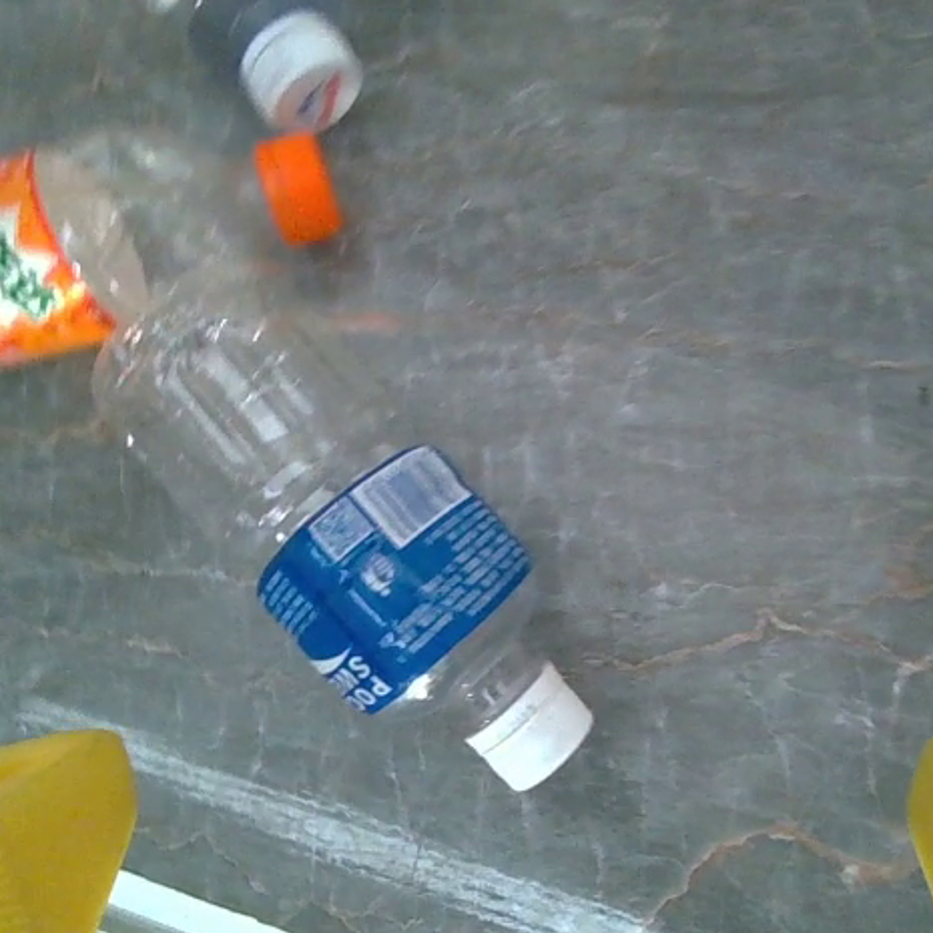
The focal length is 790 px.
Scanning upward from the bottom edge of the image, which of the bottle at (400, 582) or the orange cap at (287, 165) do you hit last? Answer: The orange cap
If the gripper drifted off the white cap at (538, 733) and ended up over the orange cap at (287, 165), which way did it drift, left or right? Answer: Left
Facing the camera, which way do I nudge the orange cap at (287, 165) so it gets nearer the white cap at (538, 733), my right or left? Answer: Left
